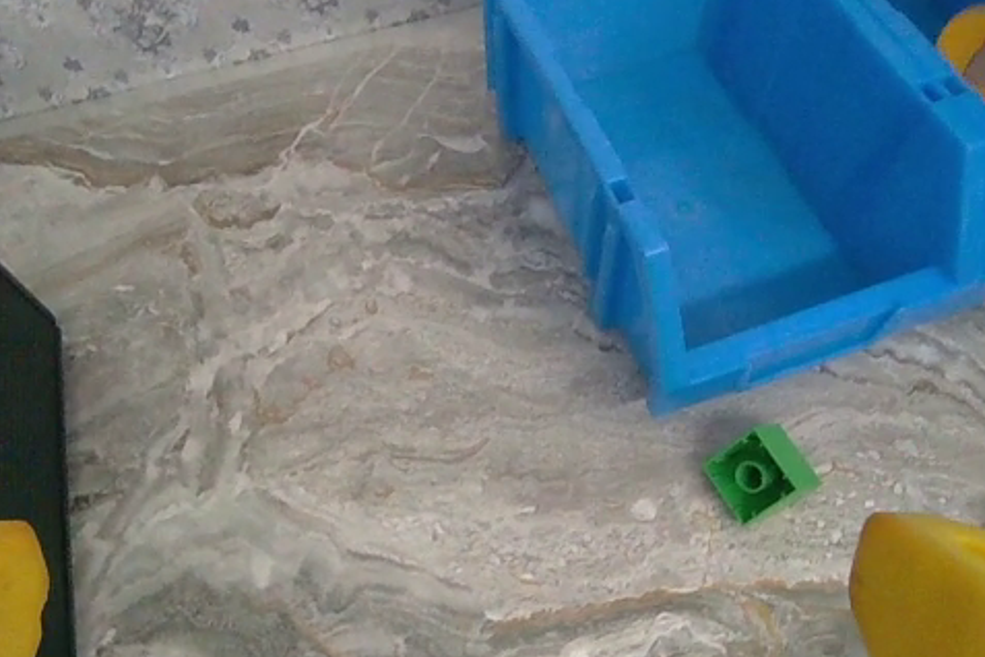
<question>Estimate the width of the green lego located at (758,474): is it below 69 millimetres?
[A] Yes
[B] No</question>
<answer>A</answer>
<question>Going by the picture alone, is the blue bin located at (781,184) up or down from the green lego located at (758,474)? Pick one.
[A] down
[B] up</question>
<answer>B</answer>
